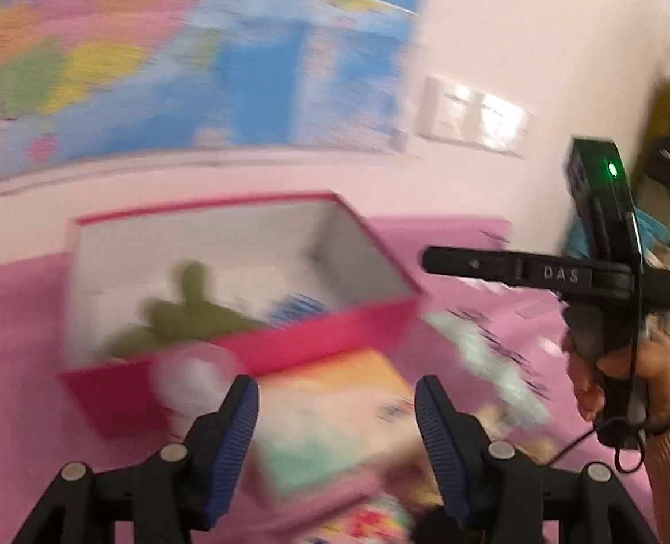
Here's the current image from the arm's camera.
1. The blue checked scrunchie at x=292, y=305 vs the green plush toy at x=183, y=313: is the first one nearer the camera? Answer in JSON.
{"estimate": false}
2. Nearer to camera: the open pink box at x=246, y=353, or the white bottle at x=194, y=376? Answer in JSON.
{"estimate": "white bottle"}
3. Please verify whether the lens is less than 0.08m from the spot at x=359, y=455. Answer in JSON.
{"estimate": false}
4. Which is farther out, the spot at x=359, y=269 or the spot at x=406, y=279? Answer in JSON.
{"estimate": "spot at x=359, y=269"}
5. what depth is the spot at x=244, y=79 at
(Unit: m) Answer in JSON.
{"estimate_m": 0.309}
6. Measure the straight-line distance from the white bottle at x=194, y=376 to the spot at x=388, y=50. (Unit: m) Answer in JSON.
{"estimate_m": 0.388}
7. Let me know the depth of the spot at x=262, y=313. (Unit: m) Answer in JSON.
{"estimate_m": 0.358}
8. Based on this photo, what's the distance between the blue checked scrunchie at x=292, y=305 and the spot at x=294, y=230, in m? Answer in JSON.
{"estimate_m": 0.088}
